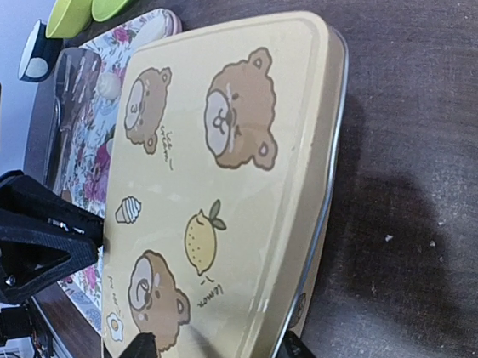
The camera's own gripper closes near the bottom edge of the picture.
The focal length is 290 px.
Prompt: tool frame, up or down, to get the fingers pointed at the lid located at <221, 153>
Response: up

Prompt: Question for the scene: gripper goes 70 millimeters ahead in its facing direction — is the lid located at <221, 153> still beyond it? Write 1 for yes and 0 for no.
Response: 0

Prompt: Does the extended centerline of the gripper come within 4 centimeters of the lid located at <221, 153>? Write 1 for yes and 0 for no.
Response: 0

